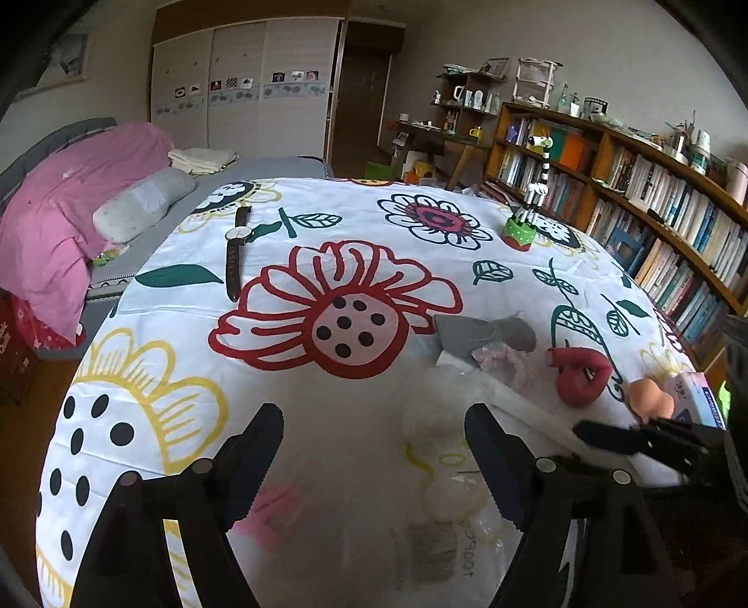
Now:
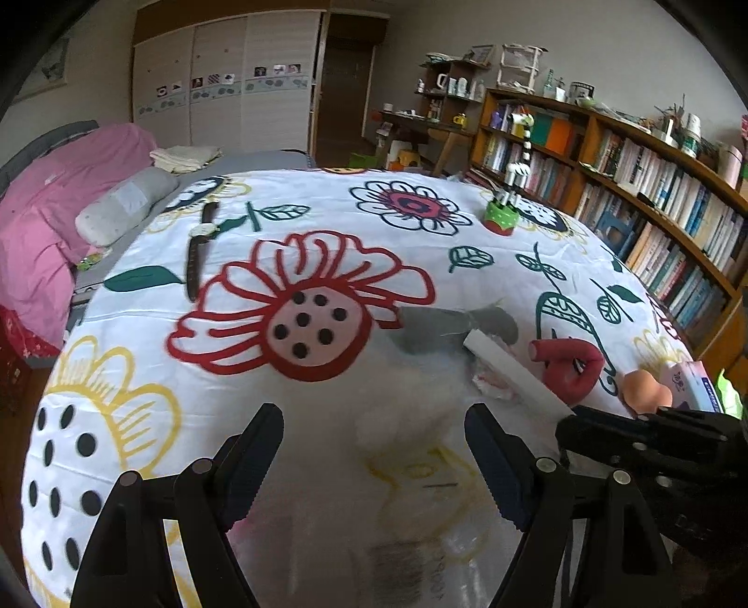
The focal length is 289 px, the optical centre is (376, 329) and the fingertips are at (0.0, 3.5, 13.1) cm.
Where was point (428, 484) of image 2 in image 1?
[461, 471]
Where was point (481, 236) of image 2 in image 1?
[501, 252]
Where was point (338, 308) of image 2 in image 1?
[376, 313]
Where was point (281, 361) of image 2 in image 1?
[326, 360]
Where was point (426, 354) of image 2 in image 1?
[457, 357]
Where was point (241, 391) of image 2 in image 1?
[287, 386]
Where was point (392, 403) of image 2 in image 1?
[428, 400]
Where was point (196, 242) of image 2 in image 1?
[234, 245]
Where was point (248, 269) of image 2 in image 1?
[288, 273]
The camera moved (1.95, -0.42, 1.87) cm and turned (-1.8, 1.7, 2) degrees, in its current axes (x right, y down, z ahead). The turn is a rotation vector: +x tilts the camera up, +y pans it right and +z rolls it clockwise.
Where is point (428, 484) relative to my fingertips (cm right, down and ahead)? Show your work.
Same point in image 1: (461, 471)
Lens distortion: large, but it has little effect on this depth
Without the rotation = (461, 471) rotated by (1.8, -1.7, -2) degrees = (455, 456)
Shift in y = 456 - 484 = -28 px
Pixels from centre = 456 - 329 = 127 px
Depth = (focal length · move down - pixels from centre · move ahead) / shift = (289 · (-0.42) - 127 · 1.87) / (-28) = (-121.38 - 237.49) / (-28) = -358.87 / (-28) = 12.8 cm
Right of the camera ≈ 2.6 cm
Down from the camera ≈ 7.7 cm
Offset = (right, down, depth) - fingertips = (2.6, 7.7, 12.8) - (0.0, 3.5, 13.1) = (2.6, 4.2, -0.3) cm
If I closed now, would that point be between the fingertips? no
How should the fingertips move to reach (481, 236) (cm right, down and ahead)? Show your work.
Same point in image 1: (501, 252)
Lens distortion: small
Without the rotation = (501, 252) rotated by (1.8, -1.7, -2) degrees = (489, 239)
Shift in x = 489 - 481 = 8 px, too small to triangulate
Depth by eye ≈ 31.2 cm
Right of the camera ≈ 12.4 cm
Down from the camera ≈ -11.0 cm
Offset = (right, down, depth) - fingertips = (12.4, -11.0, 31.2) - (0.0, 3.5, 13.1) = (12.4, -14.5, 18.1) cm
If I closed now, would that point be between the fingertips? no
